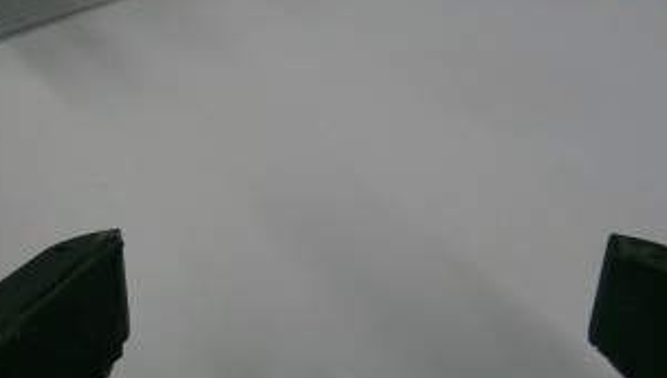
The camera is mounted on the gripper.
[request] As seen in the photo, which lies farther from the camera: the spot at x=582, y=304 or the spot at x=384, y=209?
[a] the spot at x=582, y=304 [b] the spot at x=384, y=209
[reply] [b]
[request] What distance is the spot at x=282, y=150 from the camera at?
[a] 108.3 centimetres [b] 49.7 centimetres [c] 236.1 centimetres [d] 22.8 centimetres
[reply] [d]
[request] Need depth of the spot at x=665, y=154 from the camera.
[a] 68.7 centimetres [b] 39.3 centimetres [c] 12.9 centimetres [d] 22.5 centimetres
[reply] [d]
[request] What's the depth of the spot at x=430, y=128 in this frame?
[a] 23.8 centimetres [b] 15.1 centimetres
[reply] [a]
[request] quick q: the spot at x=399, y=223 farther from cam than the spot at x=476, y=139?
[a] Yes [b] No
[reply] [b]
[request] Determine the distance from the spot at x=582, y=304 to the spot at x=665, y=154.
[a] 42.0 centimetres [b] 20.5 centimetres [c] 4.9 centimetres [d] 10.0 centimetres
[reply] [d]
